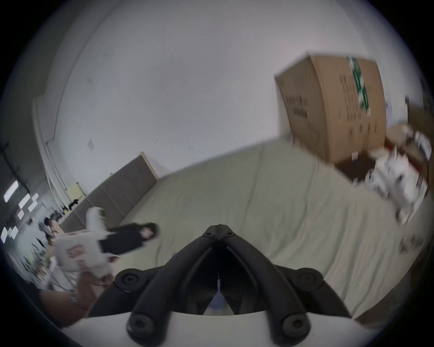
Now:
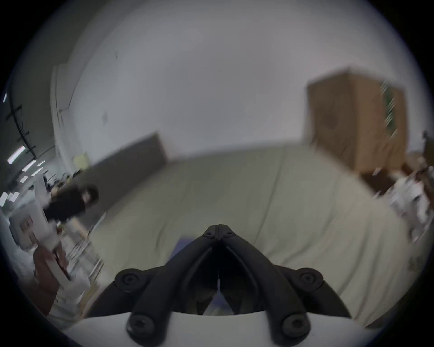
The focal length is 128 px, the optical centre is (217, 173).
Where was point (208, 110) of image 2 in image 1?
[185, 124]
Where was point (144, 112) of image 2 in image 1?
[126, 134]
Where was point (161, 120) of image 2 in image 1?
[144, 140]
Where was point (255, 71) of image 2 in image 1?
[223, 78]
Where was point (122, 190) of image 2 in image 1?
[120, 214]
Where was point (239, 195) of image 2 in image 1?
[221, 204]
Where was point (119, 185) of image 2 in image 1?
[116, 210]
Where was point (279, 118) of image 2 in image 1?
[253, 120]
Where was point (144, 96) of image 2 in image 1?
[124, 120]
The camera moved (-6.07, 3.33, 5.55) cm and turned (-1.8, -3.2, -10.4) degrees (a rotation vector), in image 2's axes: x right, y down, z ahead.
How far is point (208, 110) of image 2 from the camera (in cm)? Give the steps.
In image 1: (185, 124)
Lens distortion: too large to triangulate
Depth by eye ≈ 105.2 cm
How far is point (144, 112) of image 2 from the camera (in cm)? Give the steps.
In image 1: (126, 134)
Lens distortion: too large to triangulate
Depth by eye ≈ 126.6 cm
